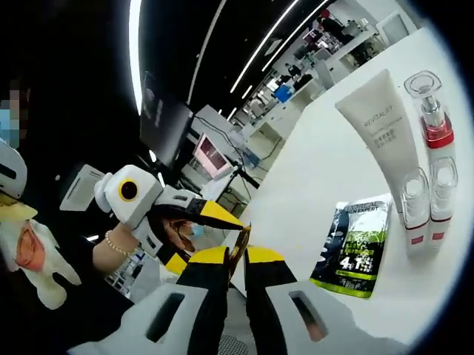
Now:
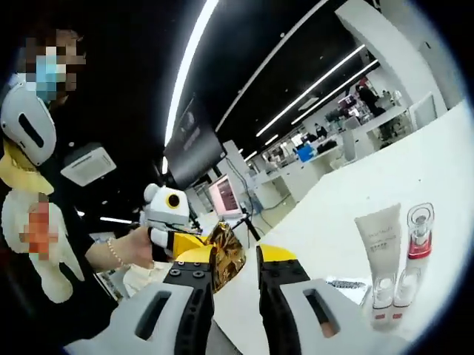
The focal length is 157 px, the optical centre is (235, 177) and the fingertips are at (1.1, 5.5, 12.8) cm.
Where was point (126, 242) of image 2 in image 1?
[119, 234]
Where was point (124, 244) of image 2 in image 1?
[118, 235]
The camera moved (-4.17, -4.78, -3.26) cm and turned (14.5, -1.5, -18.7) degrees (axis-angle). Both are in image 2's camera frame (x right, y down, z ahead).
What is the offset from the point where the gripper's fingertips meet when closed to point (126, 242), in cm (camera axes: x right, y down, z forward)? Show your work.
Same point in image 1: (119, 234)
Lens distortion: too large to triangulate
Depth by eye: about 23.8 cm
Right of the camera: about -21.7 cm
Down from the camera: about 13.0 cm
From the fingertips = (right, down, depth) - fingertips = (-21.7, 13.0, 23.8) - (1.1, 5.5, 12.8) = (-22.8, 7.5, 11.0) cm
Would the fingertips close on that exact spot? no
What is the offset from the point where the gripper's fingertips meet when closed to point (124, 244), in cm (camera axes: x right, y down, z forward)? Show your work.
Same point in image 1: (118, 235)
Lens distortion: too large to triangulate
Depth by eye: about 23.4 cm
Right of the camera: about -22.1 cm
Down from the camera: about 13.3 cm
From the fingertips = (right, down, depth) - fingertips = (-22.1, 13.3, 23.4) - (1.1, 5.5, 12.8) = (-23.2, 7.8, 10.6) cm
Would the fingertips close on that exact spot? no
